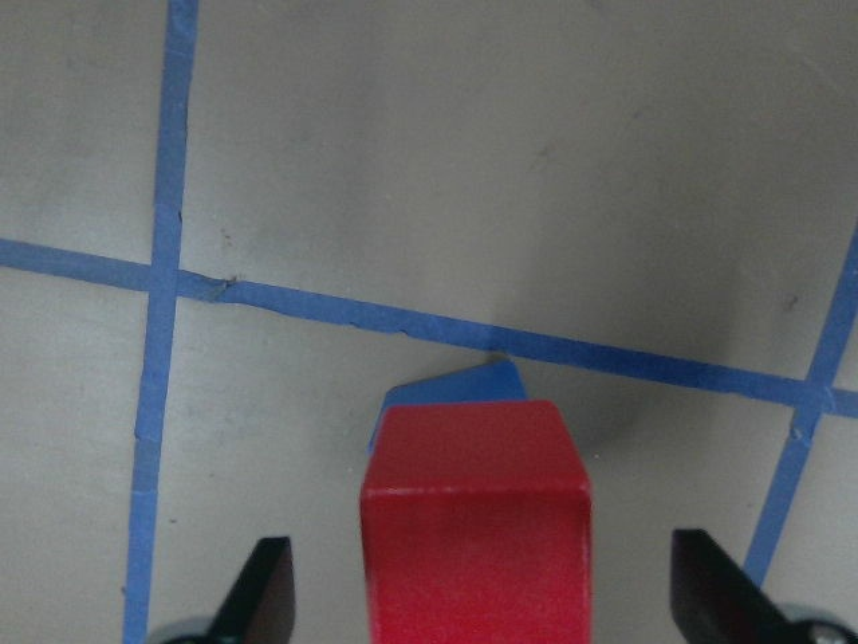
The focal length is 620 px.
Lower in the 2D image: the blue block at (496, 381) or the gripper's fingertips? The gripper's fingertips are lower in the 2D image.
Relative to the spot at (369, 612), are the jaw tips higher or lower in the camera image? In the camera image, the jaw tips appear higher than the spot at (369, 612).
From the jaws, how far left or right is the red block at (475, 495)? It's 0.3 centimetres left.
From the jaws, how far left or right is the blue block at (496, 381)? It's 0.9 centimetres right.
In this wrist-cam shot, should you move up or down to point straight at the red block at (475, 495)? Up, in the camera frame.
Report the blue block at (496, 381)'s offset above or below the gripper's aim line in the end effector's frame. Shift 3.3 centimetres up.
